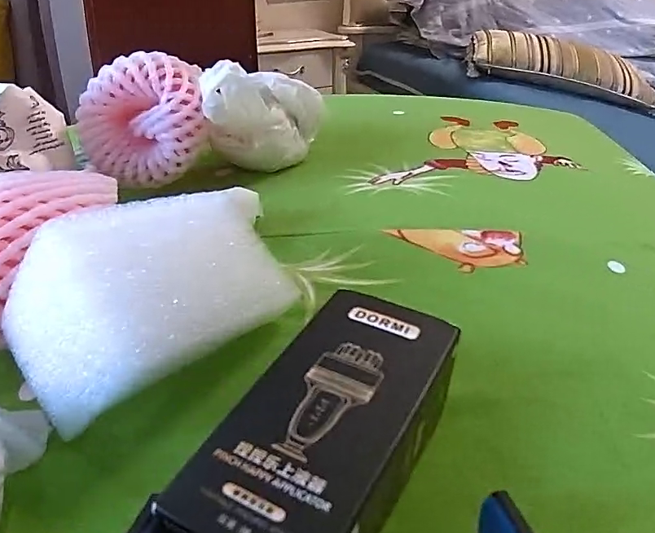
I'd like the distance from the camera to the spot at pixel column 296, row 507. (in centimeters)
Approx. 9.0 cm.
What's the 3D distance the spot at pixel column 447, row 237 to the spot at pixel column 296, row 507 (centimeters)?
Approx. 18.5 cm.
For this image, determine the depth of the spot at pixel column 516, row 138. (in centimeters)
Approx. 39.7 cm.
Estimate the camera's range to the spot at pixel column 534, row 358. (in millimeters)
Approx. 177 mm.
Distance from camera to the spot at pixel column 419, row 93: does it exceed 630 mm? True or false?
True.
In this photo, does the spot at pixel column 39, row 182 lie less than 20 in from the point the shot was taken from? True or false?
True.
